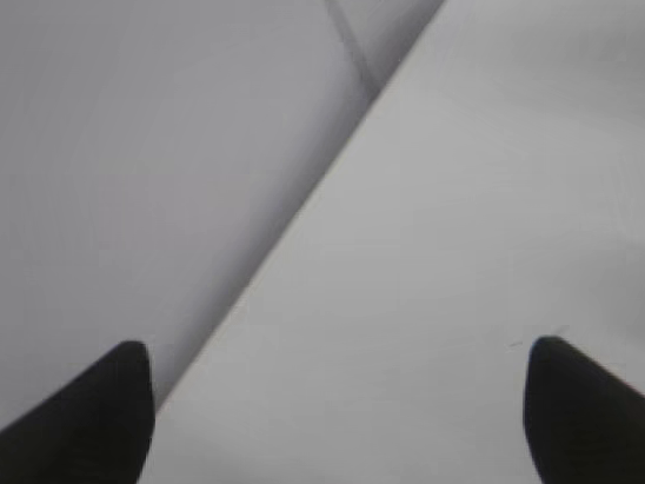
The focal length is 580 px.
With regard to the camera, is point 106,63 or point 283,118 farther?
point 283,118

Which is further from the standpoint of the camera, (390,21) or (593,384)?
(390,21)

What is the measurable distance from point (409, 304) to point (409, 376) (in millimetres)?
45

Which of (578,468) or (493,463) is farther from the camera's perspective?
(493,463)

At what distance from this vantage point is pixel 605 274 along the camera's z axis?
1.019 ft

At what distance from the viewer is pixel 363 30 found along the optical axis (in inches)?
18.42

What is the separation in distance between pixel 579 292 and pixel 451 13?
30.1 cm

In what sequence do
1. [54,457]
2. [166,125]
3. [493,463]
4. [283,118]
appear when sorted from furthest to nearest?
[283,118]
[166,125]
[493,463]
[54,457]

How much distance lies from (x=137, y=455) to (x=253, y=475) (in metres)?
0.229

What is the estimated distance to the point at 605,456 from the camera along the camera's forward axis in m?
0.091

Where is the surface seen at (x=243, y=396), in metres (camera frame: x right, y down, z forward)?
(-0.048, 0.094, 0.359)

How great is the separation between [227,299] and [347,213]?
10.7 cm

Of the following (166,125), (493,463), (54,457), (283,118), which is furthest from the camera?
(283,118)

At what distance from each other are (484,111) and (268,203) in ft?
0.563

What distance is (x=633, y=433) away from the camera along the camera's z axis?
84 millimetres

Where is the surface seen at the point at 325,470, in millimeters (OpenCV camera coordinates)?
(2, 119, 311)

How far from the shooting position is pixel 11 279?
1.004ft

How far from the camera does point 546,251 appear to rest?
33.3 centimetres

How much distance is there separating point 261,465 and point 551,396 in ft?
0.824

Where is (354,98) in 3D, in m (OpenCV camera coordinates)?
(0.027, -0.121, 0.480)

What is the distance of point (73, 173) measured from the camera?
0.316 meters

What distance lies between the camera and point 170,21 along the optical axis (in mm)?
337

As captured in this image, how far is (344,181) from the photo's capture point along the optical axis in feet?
1.423
